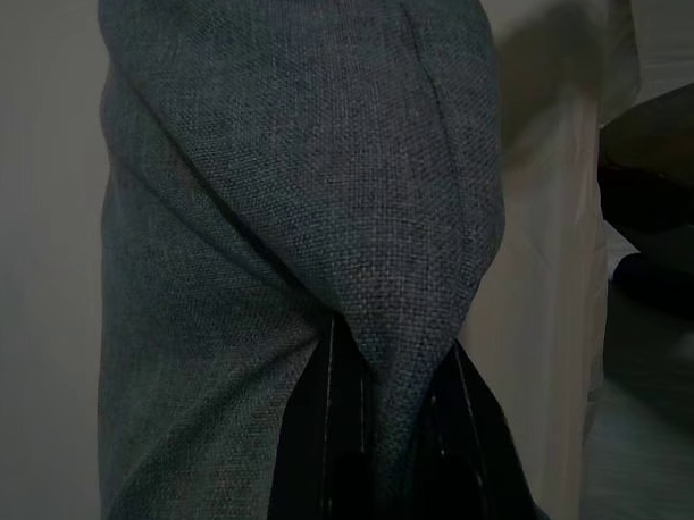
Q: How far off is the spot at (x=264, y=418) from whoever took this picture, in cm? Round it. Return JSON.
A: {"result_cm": 10}
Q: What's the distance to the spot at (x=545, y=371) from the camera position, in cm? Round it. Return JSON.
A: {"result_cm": 24}
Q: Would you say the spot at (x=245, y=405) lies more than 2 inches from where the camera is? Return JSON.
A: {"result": true}
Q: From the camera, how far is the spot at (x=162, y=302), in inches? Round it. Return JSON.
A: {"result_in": 5}
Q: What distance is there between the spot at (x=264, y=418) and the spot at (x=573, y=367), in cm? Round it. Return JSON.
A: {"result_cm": 20}
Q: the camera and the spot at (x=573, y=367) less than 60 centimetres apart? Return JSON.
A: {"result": true}
